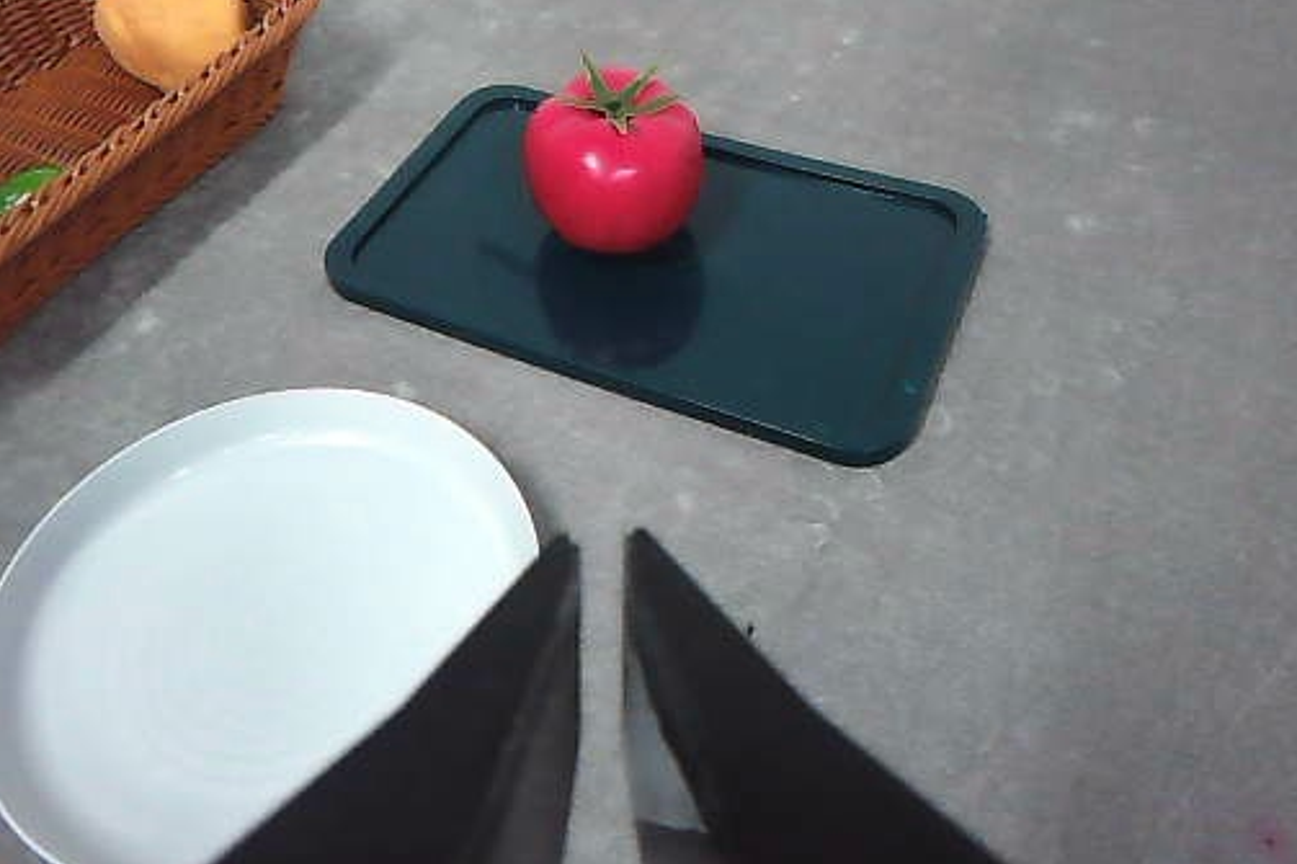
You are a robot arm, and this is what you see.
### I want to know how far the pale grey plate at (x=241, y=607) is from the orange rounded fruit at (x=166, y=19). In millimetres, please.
300 mm or so.

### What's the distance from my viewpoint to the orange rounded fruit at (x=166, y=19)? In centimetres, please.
About 56.0 cm.

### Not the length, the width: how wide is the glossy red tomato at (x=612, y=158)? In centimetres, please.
About 7.8 cm, judging by the image.

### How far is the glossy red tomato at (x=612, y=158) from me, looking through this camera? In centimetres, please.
I'd estimate 47.2 cm.

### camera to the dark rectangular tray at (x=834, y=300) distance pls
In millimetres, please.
Somewhere near 491 mm.

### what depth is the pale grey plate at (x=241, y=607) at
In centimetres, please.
Somewhere near 40.0 cm.

